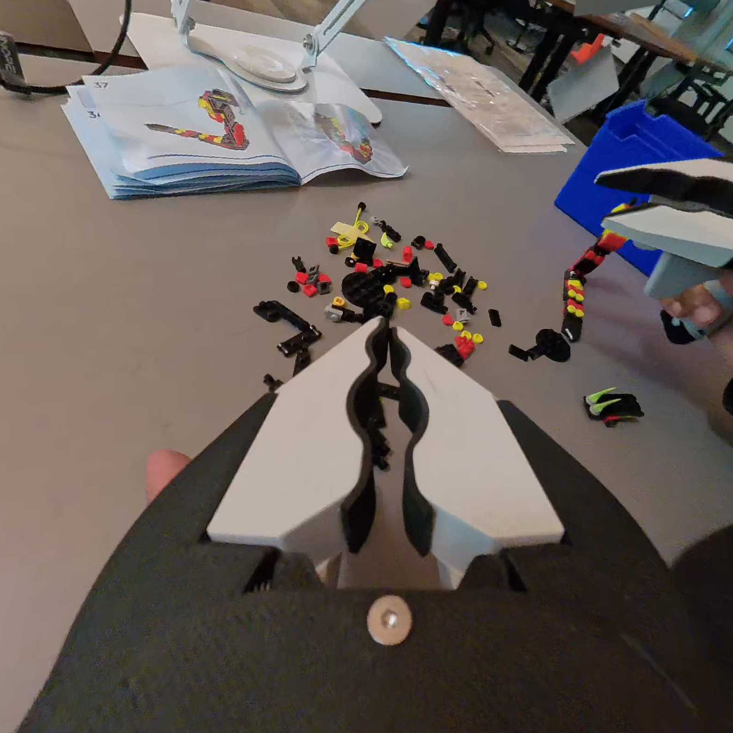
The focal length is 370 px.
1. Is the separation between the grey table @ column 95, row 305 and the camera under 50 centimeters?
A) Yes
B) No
A
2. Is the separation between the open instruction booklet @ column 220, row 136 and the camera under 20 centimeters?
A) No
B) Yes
A
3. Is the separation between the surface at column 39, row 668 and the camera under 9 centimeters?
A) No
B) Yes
A
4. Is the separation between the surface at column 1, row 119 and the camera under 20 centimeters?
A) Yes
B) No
B
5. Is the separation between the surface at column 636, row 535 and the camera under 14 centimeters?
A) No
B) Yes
B
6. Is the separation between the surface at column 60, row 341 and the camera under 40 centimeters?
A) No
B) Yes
B
